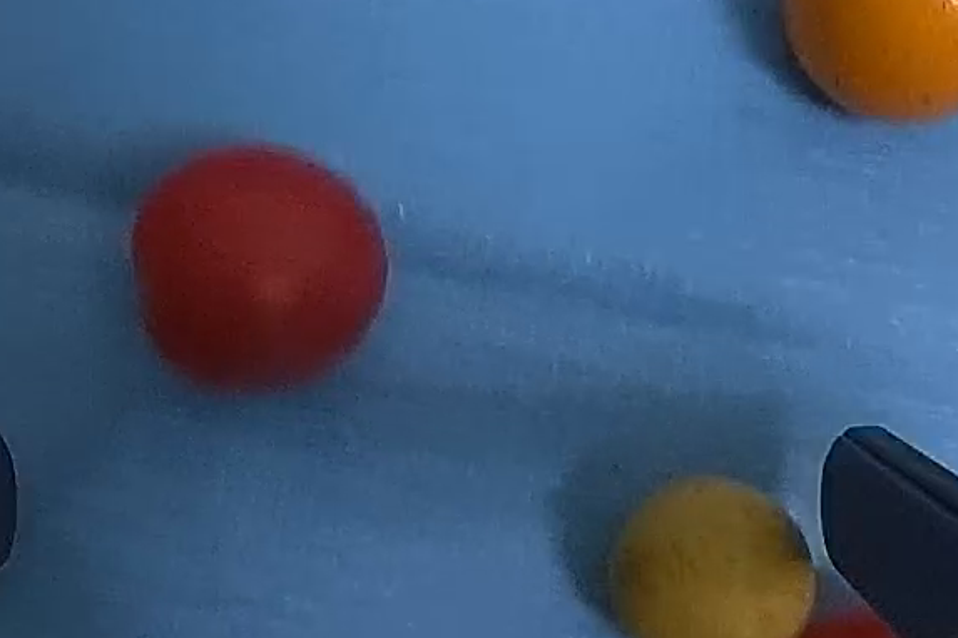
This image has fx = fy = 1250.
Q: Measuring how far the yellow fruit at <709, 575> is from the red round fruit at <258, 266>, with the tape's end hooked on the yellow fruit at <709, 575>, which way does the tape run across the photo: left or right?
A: Left
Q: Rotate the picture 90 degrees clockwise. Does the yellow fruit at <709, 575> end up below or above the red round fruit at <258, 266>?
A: Below
